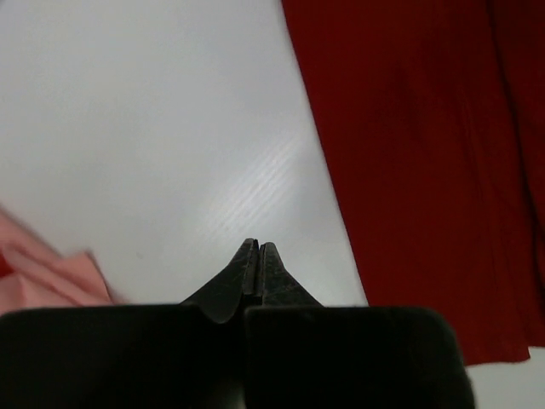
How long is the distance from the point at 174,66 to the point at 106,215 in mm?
155

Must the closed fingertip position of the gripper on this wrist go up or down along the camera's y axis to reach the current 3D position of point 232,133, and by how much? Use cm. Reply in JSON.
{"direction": "up", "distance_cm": 8.3}

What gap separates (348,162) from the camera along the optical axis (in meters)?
0.281

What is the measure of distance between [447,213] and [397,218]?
0.042 meters

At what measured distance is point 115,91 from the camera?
29.7cm

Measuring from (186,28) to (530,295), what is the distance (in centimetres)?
37.3

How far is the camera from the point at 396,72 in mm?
261

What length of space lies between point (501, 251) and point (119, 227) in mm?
346

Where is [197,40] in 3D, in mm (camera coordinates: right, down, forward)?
(-65, -143, 281)

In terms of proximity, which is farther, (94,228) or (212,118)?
(94,228)

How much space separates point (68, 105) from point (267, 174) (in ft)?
0.641

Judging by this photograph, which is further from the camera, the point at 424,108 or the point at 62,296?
the point at 62,296

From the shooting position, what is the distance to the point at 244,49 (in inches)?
10.96

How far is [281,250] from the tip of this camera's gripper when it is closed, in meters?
0.159

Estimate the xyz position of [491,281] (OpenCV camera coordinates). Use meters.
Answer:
(0.188, 0.063, 0.286)

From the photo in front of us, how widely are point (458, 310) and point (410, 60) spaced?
217mm

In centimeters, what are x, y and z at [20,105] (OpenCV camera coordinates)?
(-23.8, -9.8, 30.9)

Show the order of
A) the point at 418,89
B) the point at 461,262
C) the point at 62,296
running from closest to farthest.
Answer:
the point at 418,89
the point at 461,262
the point at 62,296

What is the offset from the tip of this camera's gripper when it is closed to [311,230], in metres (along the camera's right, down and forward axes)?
(0.039, 0.003, 0.151)

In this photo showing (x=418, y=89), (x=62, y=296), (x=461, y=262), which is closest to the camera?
(x=418, y=89)

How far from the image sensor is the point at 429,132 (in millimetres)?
270

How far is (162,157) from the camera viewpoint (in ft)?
0.996

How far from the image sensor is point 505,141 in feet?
0.870

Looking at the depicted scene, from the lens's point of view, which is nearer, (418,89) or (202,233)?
(418,89)

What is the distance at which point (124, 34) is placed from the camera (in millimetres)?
287

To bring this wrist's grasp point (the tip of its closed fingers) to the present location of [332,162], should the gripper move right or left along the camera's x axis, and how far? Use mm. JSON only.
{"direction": "right", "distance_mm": 55}

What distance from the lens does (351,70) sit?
264mm
